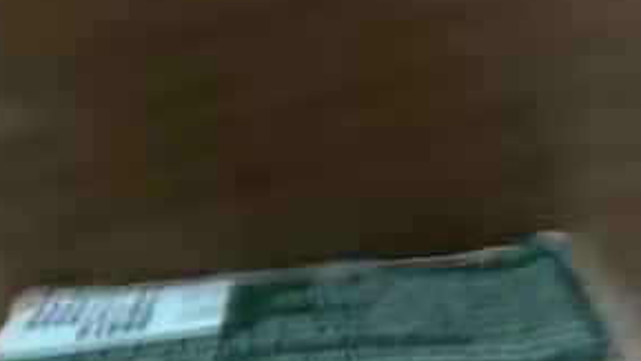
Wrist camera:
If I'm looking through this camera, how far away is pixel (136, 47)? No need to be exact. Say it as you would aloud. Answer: seven centimetres
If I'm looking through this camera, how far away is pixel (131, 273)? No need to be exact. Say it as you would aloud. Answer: eight centimetres
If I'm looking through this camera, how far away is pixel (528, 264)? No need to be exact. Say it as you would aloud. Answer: eight centimetres
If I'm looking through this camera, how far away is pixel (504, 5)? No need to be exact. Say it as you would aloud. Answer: seven centimetres
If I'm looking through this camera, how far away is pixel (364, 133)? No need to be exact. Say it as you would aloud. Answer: eight centimetres
